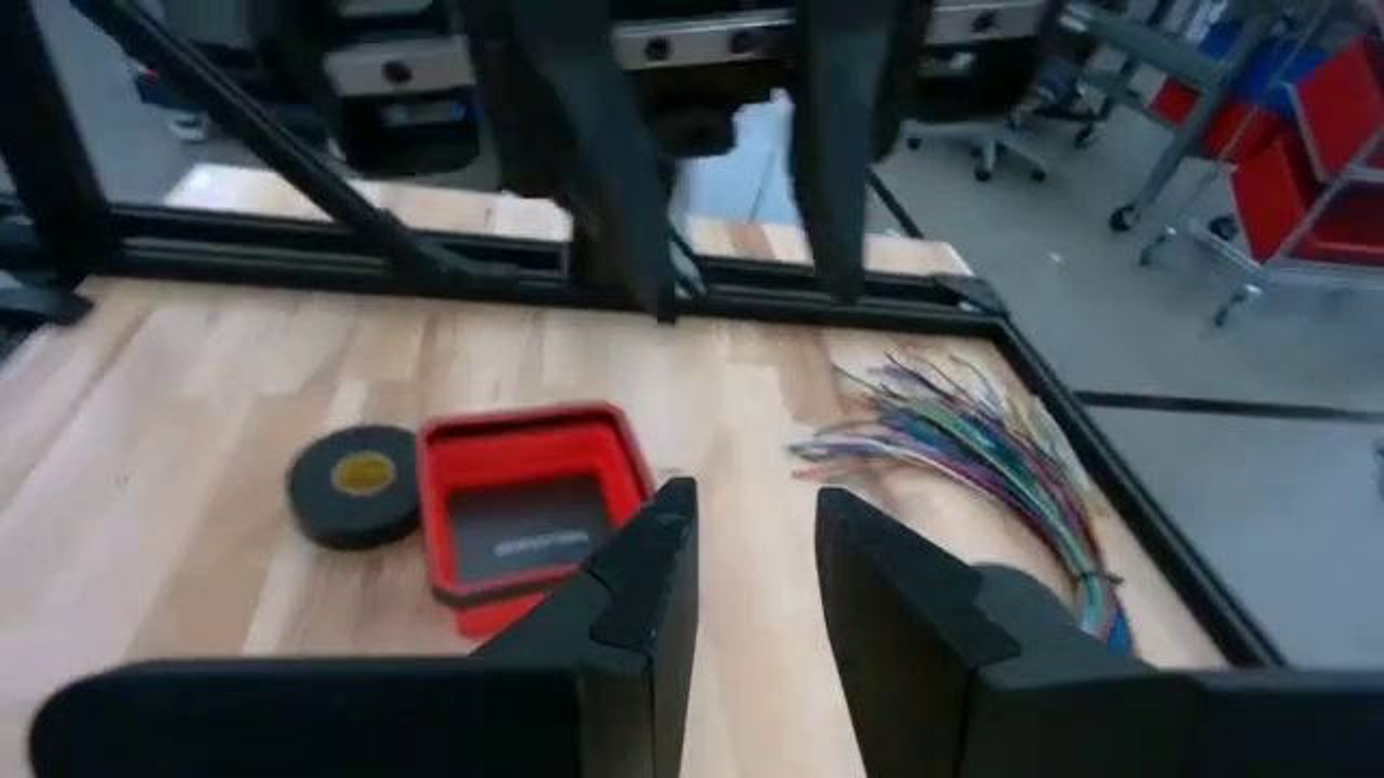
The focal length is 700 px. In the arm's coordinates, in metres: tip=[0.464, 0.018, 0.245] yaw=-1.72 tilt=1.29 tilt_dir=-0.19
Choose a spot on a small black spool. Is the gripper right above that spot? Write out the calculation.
Small black spool: at (353, 476)
Spot straight below the gripper: below the picture
Gap right in the picture ≈ -0.167 m
Gap up in the picture ≈ 0.199 m
Picture right, in the arm's axes = (cos(yaw), sin(yaw)) = (cos(-1.72), sin(-1.72)) = (-0.149, -0.989)
Picture up, in the arm's axes = (-sin(yaw), cos(yaw)) = (0.989, -0.149)
Move = gap right × picture right + gap up × picture up = -0.167 × (-0.149, -0.989) + 0.199 × (0.989, -0.149) = (0.222, 0.136) m
Goal = tip + move = (0.464, 0.018) + (0.222, 0.136) = (0.686, 0.154) m
Length of the move = √(0.222² + 0.136²) = 0.260 m
Lined up (within 0.02 m)? 0.260 ≥ 0.02, so no
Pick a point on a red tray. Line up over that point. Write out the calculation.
Red tray: at (535, 483)
Spot straight below the gripper: below the picture
Gap right in the picture ≈ -0.072 m
Gap up in the picture ≈ 0.222 m
Picture right, in the arm's axes = (cos(yaw), sin(yaw)) = (cos(-1.72), sin(-1.72)) = (-0.149, -0.989)
Picture up, in the arm's axes = (-sin(yaw), cos(yaw)) = (0.989, -0.149)
Move = gap right × picture right + gap up × picture up = -0.072 × (-0.149, -0.989) + 0.222 × (0.989, -0.149) = (0.230, 0.038) m
Goal = tip + move = (0.464, 0.018) + (0.230, 0.038) = (0.694, 0.056) m
Length of the move = √(0.230² + 0.038²) = 0.233 m
Lined up before moving (within 0.02 m)? 0.233 ≥ 0.02, so no
